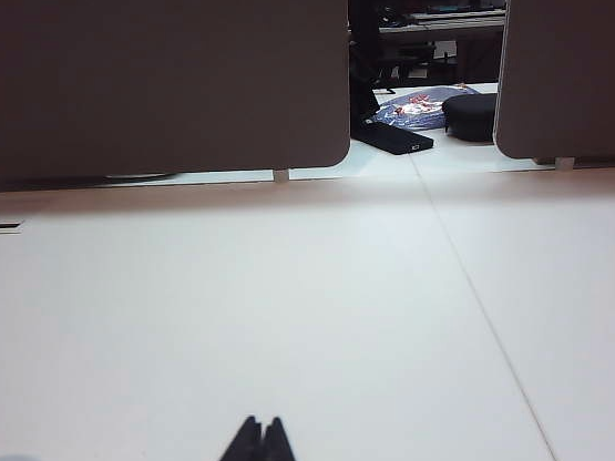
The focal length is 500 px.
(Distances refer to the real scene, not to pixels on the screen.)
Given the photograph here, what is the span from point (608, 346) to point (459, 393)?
0.12 meters

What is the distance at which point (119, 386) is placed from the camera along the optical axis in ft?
1.17

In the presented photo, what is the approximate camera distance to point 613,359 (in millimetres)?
345

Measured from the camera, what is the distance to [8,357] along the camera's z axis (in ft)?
1.29

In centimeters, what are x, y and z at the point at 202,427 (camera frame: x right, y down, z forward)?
(-6.6, 12.4, 31.5)

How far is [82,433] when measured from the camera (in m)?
0.32

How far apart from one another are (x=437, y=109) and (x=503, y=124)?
0.31 meters

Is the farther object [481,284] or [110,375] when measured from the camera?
[481,284]

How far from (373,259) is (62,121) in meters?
0.47

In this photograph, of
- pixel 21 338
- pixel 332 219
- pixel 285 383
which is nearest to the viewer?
pixel 285 383

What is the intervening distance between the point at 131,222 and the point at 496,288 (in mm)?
432

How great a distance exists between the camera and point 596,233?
0.52 meters

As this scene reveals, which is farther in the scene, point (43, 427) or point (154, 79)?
point (154, 79)

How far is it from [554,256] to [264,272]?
0.913 ft

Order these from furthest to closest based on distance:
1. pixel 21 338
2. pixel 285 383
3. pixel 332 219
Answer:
pixel 332 219
pixel 21 338
pixel 285 383

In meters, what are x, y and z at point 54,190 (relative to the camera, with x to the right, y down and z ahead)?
(-0.376, -0.060, 0.760)

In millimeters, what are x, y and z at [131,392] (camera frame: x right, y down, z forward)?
(-122, 112, 349)

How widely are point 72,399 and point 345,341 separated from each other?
0.20 meters

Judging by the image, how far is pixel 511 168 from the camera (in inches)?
28.03

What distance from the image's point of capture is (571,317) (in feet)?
1.28

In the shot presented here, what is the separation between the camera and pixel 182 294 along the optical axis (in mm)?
463

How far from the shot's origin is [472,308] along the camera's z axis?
411 mm
